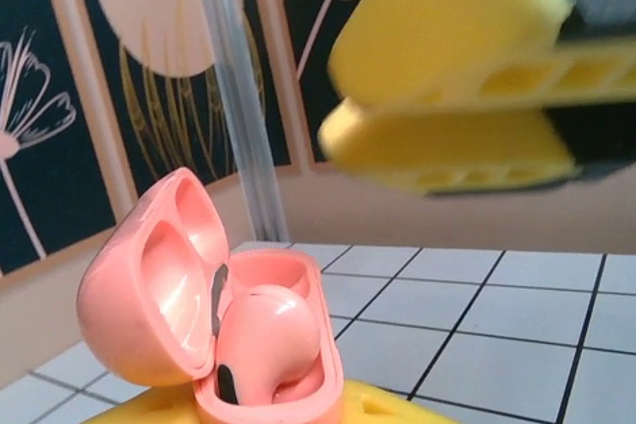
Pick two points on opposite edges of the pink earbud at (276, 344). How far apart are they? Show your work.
True span ≈ 1.5 cm
Edges: (217, 344), (318, 344)
Span in the image = 318 - 217 = 101 px
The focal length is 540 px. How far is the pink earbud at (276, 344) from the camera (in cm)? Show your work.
Distance = focal length * true span / span in the image = 540 * 1.5 / 101 = 8.0 cm
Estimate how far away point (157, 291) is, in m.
0.077
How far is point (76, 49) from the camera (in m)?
0.642
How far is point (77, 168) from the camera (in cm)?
64.1
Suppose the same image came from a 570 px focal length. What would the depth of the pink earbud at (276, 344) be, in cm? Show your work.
Distance = focal length * true span / span in the image = 570 * 1.5 / 101 = 8.5 cm
